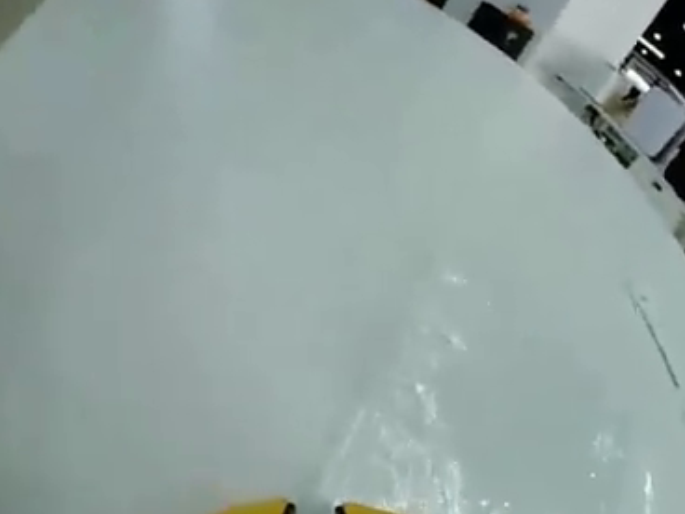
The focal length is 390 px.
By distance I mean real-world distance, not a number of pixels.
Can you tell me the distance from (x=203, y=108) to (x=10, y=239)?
0.152 meters

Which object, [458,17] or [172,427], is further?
[458,17]

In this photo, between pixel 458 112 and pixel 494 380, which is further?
pixel 458 112

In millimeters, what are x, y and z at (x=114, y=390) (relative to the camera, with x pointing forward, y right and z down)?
(114, -79, 44)

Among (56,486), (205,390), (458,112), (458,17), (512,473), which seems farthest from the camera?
(458,17)

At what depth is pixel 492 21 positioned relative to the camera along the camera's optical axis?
2197 mm

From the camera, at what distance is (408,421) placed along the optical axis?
152 mm

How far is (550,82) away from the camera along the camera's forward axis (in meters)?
2.425

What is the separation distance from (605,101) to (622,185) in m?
2.008

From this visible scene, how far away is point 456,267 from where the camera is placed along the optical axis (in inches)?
9.05

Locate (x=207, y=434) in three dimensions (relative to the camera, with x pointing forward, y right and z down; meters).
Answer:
(0.118, -0.046, 0.060)

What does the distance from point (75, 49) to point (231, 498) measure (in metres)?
0.360

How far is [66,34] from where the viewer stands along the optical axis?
26.6 cm

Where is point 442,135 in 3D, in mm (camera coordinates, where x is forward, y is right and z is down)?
(354, 95, -117)

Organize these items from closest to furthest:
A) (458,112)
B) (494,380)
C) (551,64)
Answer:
(494,380) < (458,112) < (551,64)

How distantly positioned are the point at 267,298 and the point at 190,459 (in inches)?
2.92

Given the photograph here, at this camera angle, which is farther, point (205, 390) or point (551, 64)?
point (551, 64)

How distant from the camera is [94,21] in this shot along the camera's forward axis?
11.75 inches

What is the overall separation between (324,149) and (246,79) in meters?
0.102

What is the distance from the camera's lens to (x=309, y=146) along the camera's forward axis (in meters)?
0.252

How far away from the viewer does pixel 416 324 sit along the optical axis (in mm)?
188

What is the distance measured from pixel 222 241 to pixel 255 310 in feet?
0.127

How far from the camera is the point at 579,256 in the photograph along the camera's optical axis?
32.7cm
